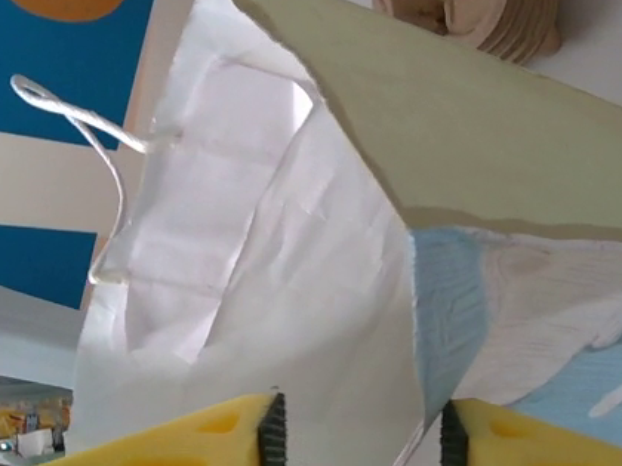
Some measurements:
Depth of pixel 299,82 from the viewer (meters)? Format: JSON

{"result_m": 0.187}

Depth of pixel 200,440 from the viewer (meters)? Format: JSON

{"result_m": 0.076}

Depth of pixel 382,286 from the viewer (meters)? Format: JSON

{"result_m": 0.268}

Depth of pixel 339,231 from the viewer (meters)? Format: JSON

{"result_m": 0.242}

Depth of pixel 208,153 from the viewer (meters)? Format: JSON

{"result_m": 0.203}

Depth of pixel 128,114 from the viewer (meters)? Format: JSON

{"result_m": 0.764}

